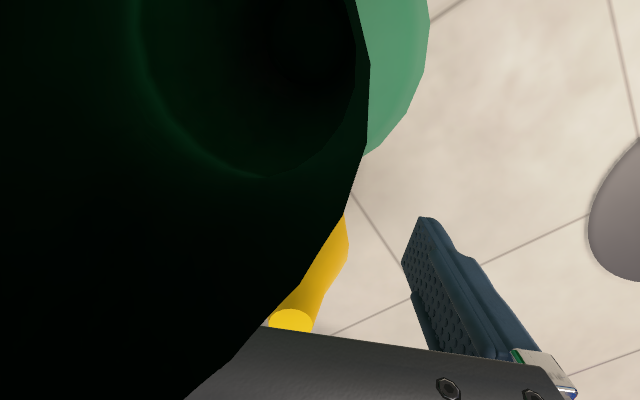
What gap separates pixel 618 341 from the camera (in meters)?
0.501

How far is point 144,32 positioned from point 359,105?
0.380ft

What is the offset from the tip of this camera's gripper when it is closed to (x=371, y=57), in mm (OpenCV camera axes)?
(11, -32, -104)

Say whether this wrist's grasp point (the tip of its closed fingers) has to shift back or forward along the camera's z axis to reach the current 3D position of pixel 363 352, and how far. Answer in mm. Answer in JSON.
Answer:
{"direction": "back", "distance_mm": 90}

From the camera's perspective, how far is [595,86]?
0.333 meters

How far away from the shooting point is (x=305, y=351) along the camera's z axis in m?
0.061

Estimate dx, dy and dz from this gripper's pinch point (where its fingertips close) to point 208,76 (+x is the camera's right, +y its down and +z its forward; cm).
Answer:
(-5.6, -7.6, 1.8)

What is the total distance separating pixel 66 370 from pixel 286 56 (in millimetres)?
335

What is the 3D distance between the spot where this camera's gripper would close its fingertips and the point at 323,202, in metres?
0.127

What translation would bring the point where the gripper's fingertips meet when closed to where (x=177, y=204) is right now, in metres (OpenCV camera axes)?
(-0.013, -0.010, -0.115)

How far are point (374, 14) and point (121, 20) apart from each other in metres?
0.039

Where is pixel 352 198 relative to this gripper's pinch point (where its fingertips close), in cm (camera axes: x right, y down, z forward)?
(4.2, -1.2, 23.3)

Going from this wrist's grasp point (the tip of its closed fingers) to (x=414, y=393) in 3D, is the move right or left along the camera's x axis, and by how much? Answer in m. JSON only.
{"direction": "right", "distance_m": 0.020}

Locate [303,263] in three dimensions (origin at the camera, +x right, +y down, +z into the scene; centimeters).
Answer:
(-0.1, 0.4, 2.1)

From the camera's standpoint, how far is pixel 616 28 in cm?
30.9

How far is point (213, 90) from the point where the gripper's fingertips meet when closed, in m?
0.089

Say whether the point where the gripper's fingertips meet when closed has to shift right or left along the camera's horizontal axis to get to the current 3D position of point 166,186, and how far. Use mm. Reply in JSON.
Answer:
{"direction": "left", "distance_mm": 16}

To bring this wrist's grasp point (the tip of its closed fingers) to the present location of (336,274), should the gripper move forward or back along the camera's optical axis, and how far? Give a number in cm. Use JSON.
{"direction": "forward", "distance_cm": 6.8}

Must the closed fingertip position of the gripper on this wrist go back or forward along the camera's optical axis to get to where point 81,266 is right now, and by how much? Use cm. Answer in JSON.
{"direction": "back", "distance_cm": 12.9}

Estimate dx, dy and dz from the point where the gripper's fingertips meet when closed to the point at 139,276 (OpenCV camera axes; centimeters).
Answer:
(-1.1, -0.4, -12.7)
